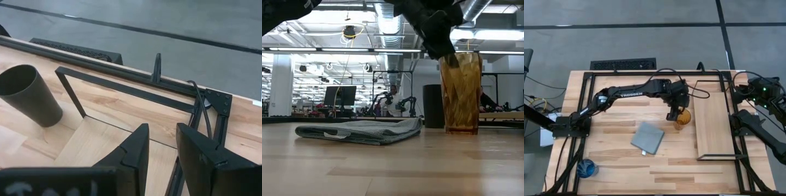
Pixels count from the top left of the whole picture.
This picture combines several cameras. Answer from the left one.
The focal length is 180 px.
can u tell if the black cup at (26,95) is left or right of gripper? left
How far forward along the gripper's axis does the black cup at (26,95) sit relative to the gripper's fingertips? ~7.6 in
